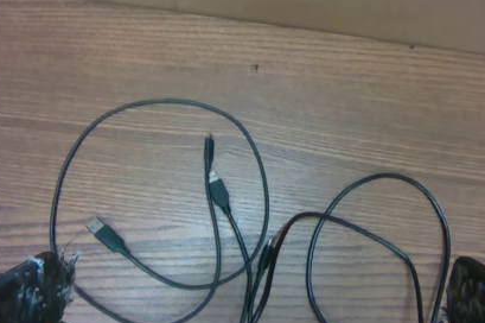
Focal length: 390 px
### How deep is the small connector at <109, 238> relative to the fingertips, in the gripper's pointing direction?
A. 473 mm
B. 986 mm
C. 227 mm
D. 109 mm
C

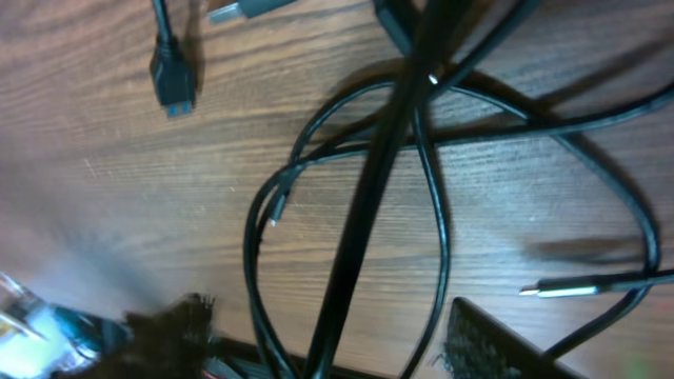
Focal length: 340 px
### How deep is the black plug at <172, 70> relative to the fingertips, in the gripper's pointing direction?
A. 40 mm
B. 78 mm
B

